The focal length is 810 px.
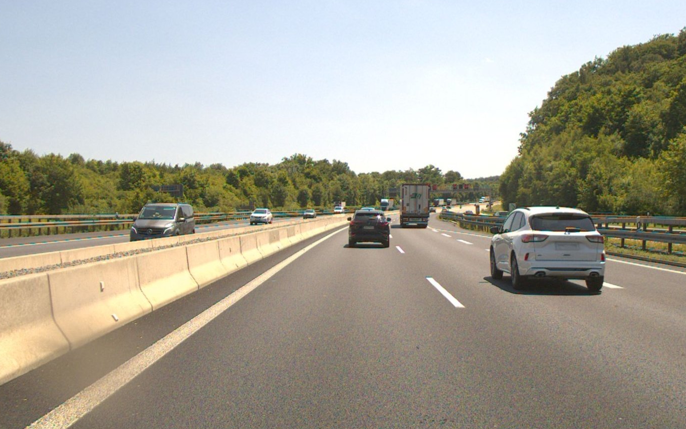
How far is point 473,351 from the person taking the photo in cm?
884

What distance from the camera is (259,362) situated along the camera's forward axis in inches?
323

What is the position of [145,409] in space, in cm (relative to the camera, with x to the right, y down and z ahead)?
(-152, 143, 627)

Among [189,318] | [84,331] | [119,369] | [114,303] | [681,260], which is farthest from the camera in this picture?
[681,260]

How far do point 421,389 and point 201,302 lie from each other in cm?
747

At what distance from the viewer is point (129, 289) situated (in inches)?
458

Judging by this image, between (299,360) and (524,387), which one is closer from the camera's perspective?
(524,387)

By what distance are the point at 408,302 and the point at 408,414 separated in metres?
7.72

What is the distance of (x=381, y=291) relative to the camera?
1582 cm

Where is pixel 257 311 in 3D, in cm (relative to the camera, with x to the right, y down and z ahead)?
(-130, 140, 1230)

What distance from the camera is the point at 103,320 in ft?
32.9

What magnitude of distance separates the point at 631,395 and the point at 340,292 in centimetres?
869

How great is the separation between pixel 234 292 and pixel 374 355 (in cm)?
695

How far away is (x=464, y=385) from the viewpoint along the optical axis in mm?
7216

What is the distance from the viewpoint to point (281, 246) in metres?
31.3

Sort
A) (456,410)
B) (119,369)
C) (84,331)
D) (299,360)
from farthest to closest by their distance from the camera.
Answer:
(84,331)
(299,360)
(119,369)
(456,410)

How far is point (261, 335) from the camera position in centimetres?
997

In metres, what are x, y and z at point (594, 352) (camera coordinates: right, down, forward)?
(2.81, 1.47, 8.92)

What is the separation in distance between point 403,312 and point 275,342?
3740 mm

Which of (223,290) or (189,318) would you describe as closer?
(189,318)

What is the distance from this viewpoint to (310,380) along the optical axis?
24.2ft

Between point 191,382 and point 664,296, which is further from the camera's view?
point 664,296

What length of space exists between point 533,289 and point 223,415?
1005cm
